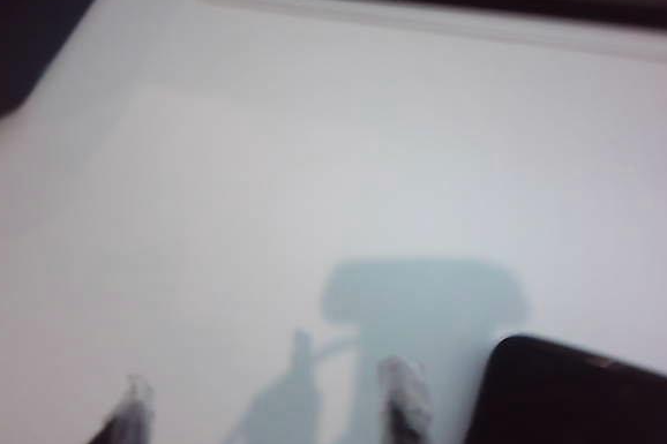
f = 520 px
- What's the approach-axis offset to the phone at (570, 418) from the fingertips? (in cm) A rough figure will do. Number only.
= 6
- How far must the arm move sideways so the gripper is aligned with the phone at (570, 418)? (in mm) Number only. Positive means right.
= 101
